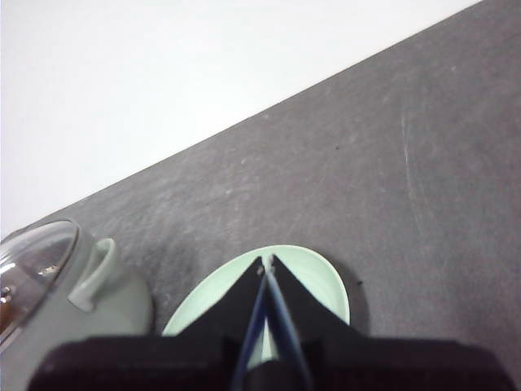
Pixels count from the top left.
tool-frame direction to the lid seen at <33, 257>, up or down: down
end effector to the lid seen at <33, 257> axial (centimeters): 29.0
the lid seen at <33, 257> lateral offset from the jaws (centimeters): left by 29.3
